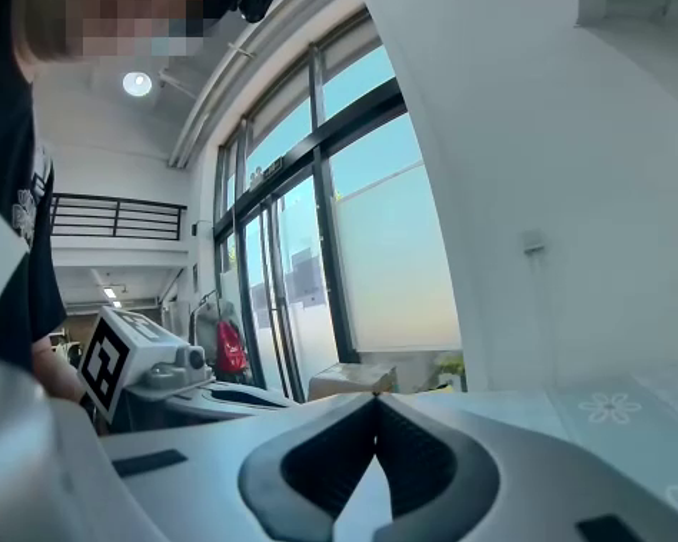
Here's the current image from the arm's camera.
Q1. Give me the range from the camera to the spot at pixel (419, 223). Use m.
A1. 1.31

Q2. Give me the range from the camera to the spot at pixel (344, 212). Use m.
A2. 1.74

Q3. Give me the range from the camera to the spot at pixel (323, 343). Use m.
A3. 1.82

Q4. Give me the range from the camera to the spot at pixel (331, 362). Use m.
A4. 1.77

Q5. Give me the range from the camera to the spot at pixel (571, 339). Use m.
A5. 0.50

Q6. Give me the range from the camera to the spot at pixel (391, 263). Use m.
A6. 1.45

